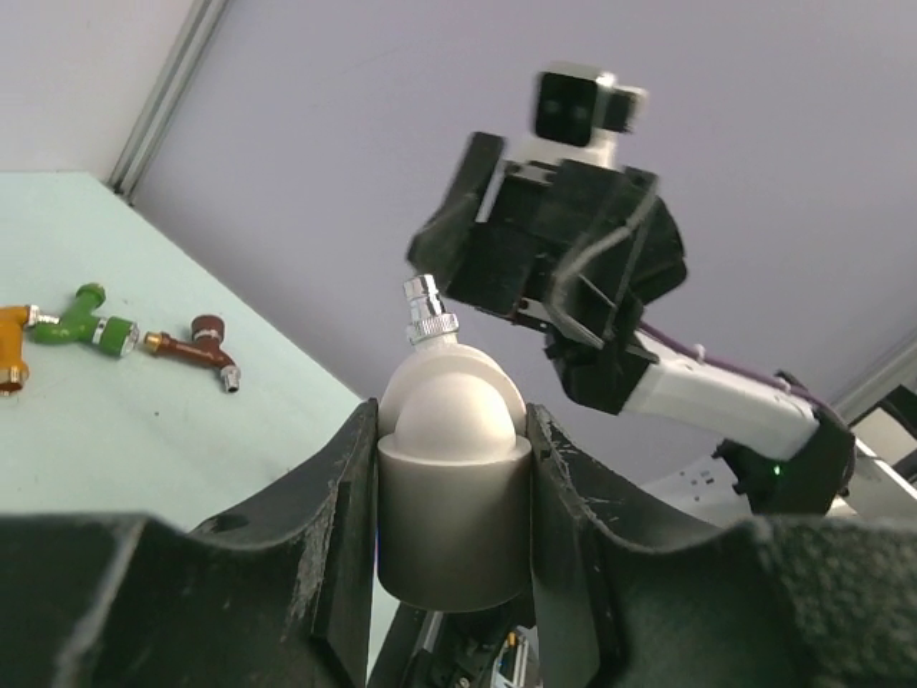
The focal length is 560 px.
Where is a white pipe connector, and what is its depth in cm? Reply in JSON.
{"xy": [453, 445], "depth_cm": 11.8}
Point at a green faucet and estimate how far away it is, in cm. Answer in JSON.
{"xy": [112, 336], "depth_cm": 56.9}
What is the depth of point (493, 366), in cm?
13.8
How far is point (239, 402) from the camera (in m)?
0.66
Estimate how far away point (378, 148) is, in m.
0.79
